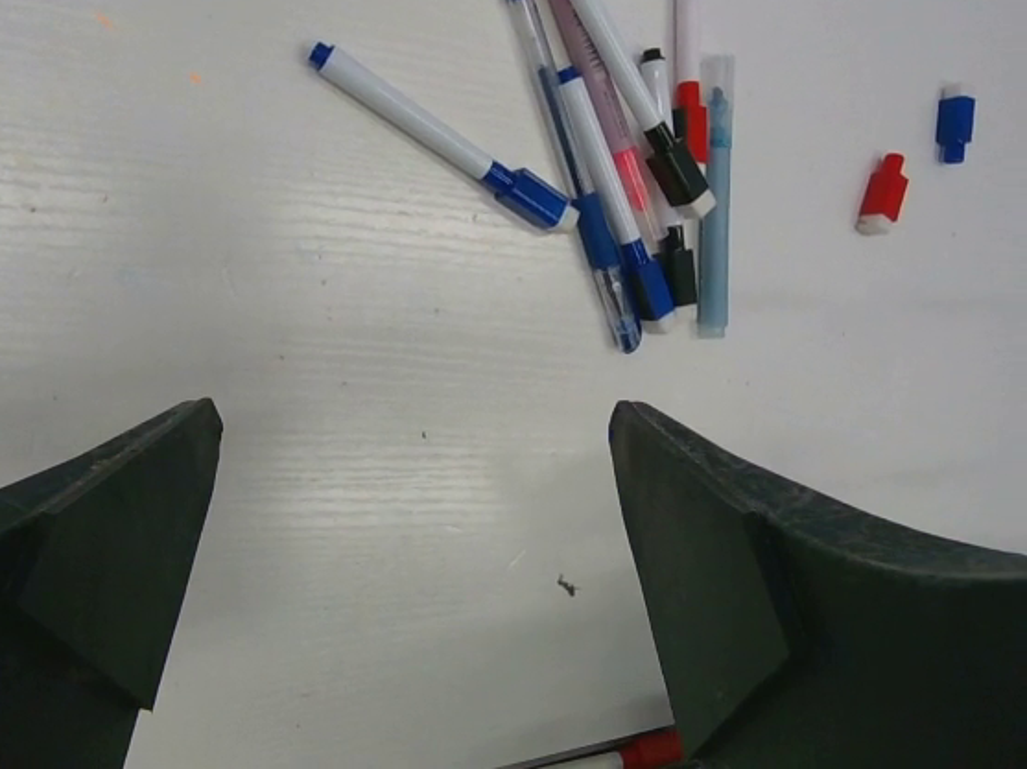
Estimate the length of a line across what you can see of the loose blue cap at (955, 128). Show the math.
True size ≈ 3.5 cm
Endpoints: (955, 94), (955, 163)
Size in the image = 163 - 94 = 69 px
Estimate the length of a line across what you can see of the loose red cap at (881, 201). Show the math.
True size ≈ 4.1 cm
Endpoints: (872, 233), (897, 154)
Size in the image = √((897 - 872)² + (233 - 154)²) = 83 px
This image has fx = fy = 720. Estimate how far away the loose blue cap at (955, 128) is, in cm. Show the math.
Distance from the camera = focal length · true size / size in the image = 720 · 3.5 / 69 = 36.5 cm
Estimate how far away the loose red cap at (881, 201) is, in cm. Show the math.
Distance from the camera = focal length · true size / size in the image = 720 · 4.1 / 83 = 35.6 cm
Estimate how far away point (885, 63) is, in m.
0.352
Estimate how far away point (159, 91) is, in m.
0.215
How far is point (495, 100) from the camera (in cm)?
26.3
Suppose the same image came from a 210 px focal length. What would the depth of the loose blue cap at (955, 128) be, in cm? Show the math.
Distance from the camera = focal length · true size / size in the image = 210 · 3.5 / 69 = 10.7 cm
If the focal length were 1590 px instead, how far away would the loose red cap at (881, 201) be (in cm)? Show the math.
Distance from the camera = focal length · true size / size in the image = 1590 · 4.1 / 83 = 78.5 cm
